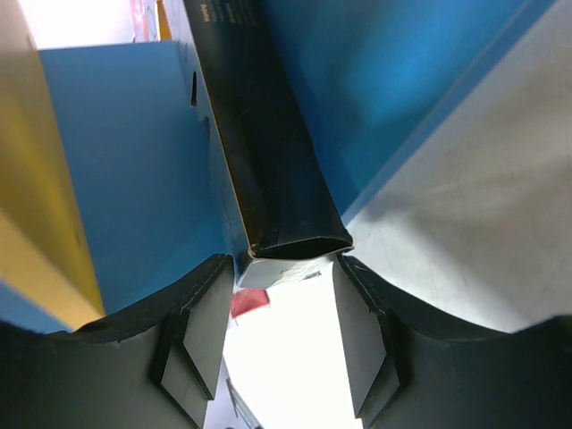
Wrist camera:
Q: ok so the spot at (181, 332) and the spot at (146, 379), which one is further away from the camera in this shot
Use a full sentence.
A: Given the spot at (181, 332) and the spot at (146, 379), the farther one from the lens is the spot at (181, 332).
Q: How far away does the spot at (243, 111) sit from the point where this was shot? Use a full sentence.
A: From the viewpoint of this photo, the spot at (243, 111) is 14.7cm away.
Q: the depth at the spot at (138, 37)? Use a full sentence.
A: In this image, the depth of the spot at (138, 37) is roughly 39.5cm.
